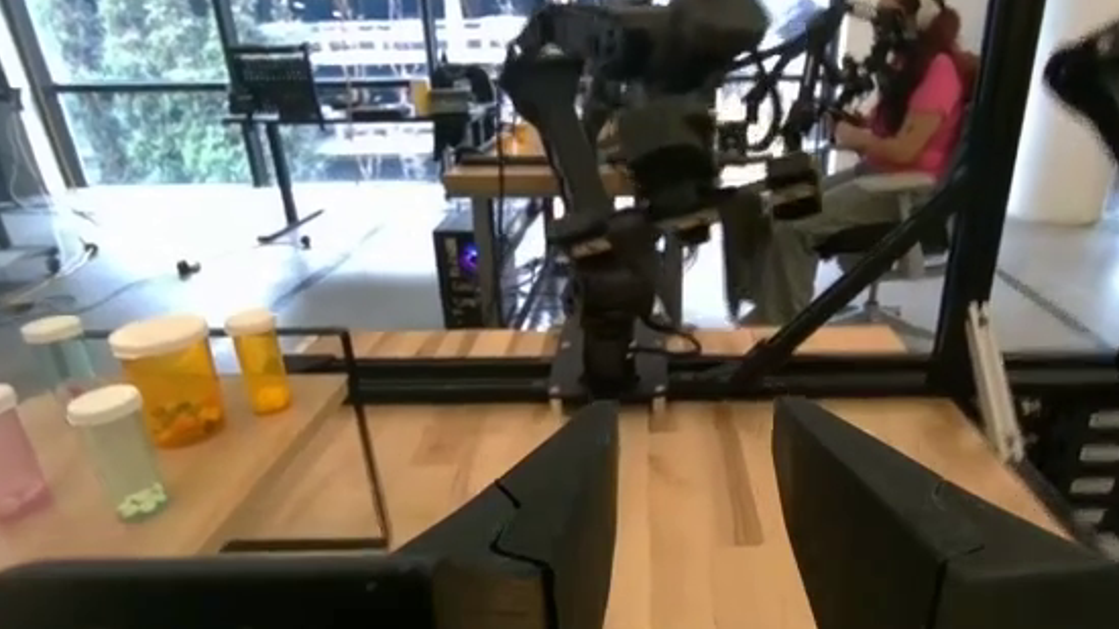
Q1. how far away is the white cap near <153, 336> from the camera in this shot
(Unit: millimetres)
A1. ~352mm

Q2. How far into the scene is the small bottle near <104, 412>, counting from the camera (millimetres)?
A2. ~289mm

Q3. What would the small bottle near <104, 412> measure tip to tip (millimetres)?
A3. ~65mm

